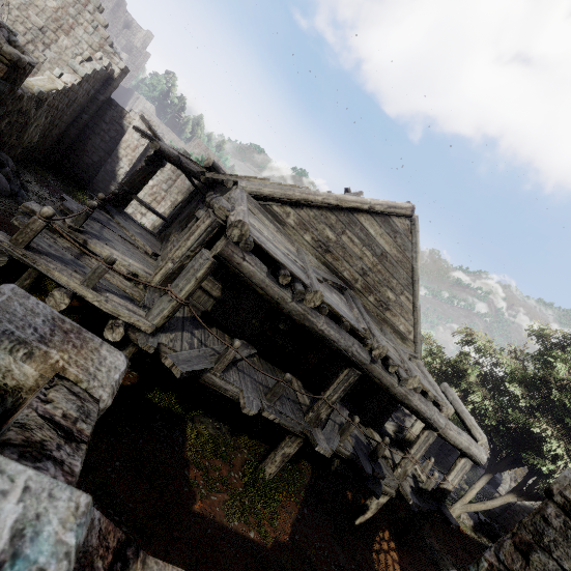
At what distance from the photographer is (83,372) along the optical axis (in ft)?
4.40

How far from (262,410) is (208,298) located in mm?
3253

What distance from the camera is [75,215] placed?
658 centimetres

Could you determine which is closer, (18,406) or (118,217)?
(18,406)

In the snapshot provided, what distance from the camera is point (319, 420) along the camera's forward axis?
800 cm

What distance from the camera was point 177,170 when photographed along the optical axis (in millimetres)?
24126

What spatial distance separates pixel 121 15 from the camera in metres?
68.2

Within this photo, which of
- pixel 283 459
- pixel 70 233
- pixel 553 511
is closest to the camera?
pixel 553 511

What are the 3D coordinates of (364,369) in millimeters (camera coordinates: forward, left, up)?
(8286, -1967, -2119)

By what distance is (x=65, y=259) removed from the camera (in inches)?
243

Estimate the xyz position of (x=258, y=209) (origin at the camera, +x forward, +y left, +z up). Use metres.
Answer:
(8.38, 0.68, 1.88)

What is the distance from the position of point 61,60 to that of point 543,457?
32128 mm

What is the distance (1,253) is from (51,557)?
583cm

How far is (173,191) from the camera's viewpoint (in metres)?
24.3

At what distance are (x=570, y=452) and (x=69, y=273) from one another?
17.9 meters

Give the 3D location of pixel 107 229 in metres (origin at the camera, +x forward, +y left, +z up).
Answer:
(8.95, 4.85, 1.51)

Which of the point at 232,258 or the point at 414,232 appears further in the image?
the point at 414,232

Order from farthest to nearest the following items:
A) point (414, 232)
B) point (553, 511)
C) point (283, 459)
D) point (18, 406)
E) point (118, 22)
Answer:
point (118, 22) → point (414, 232) → point (283, 459) → point (553, 511) → point (18, 406)

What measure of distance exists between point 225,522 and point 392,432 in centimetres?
980

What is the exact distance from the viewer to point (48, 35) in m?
18.4

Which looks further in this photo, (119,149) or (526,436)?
(119,149)

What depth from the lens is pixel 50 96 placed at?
50.6ft

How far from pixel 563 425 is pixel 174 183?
1026 inches
